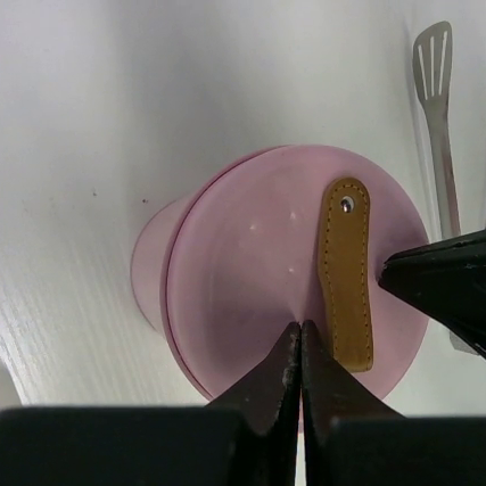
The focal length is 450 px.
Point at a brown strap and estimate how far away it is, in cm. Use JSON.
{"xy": [346, 202], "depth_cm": 15.5}
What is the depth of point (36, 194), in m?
0.254
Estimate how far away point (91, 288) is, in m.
0.269
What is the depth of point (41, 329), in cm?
25.9
